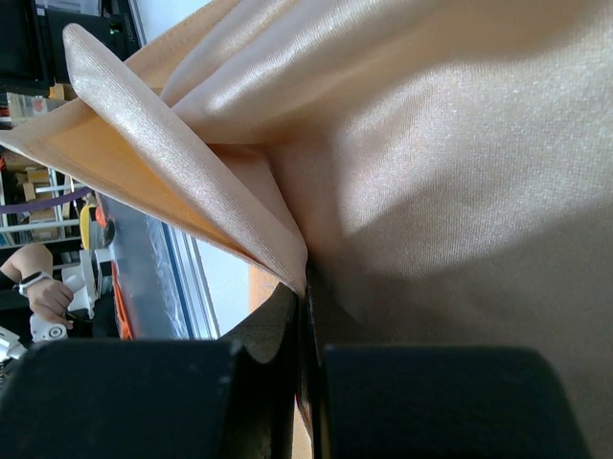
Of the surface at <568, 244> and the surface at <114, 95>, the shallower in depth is the surface at <568, 244>.
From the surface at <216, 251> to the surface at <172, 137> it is fifteen centimetres.
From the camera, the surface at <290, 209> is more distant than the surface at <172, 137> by four centimetres.
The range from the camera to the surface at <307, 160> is thirteen centimetres.
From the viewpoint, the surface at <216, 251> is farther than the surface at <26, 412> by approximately twenty-two centimetres.
